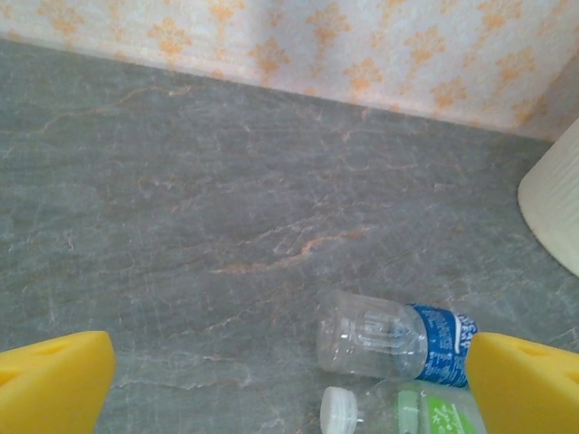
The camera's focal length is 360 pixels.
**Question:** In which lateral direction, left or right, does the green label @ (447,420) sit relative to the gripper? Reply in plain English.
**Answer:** In this image, the green label @ (447,420) sits on the gripper's right.

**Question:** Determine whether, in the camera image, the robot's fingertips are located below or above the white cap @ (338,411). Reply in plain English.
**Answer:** In the camera image, the robot's fingertips are above the white cap @ (338,411).

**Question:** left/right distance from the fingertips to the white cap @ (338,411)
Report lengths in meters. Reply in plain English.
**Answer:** The side offset from the fingertips to the white cap @ (338,411) works out to 0.034 meters right.

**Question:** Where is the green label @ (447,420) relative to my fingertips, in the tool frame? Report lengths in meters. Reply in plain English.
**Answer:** The fingertips will meet the green label @ (447,420) after a gripper-frame move of 0.107 meters right, 0.155 meters down and 0.087 meters forward.

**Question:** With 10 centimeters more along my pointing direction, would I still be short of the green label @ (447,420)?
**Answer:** Nope.

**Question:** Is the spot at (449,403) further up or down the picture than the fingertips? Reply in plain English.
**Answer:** The spot at (449,403) is further down in the picture.

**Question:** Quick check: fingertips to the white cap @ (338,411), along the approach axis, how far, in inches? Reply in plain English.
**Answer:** Measured along the approach axis, the fingertips are short of the white cap @ (338,411) by 3.6 inches.

